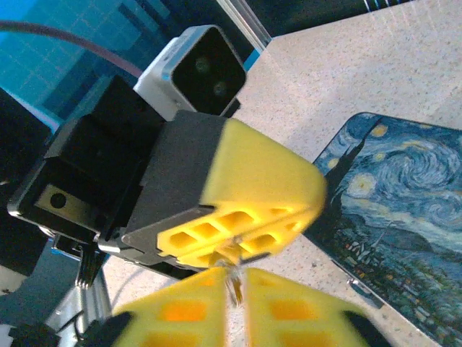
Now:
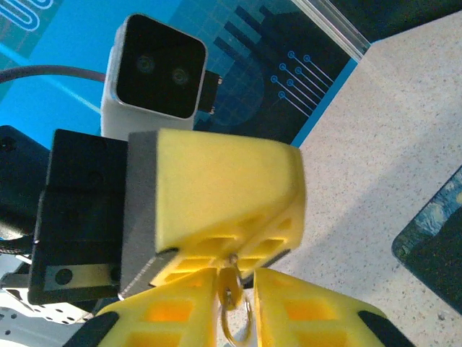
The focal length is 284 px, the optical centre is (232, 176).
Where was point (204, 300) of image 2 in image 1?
on the gripper
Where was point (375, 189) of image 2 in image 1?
hidden
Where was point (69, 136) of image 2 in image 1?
moved
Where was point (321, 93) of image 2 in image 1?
hidden
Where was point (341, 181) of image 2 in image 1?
hidden
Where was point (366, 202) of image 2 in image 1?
hidden
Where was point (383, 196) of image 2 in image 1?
hidden
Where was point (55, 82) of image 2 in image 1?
out of view
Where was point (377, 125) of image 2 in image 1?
[273, 110]
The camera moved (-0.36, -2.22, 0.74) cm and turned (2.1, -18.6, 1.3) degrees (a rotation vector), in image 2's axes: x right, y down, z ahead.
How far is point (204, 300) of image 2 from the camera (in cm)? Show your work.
Same point in image 1: it moves with the camera, so can't triangulate
Estimated depth ≈ 6.9 cm
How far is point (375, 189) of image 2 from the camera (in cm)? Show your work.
Same point in image 1: hidden, so can't triangulate
Estimated depth ≈ 39.5 cm
